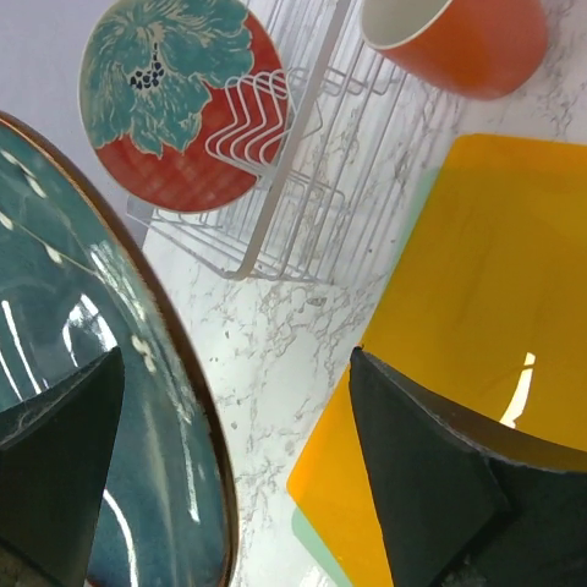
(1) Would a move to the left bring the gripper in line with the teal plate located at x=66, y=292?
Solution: Yes.
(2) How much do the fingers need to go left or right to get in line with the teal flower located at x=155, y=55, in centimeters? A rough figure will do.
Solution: Left by 8 cm.
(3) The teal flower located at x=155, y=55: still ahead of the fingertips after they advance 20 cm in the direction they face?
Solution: Yes.
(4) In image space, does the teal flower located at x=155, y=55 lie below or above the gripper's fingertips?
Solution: Above.
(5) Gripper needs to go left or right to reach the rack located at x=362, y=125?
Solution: Right.
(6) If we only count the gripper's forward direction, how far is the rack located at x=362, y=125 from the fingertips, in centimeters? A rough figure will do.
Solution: 32 cm.
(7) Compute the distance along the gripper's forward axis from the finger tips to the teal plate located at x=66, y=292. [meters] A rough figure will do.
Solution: 0.04 m.
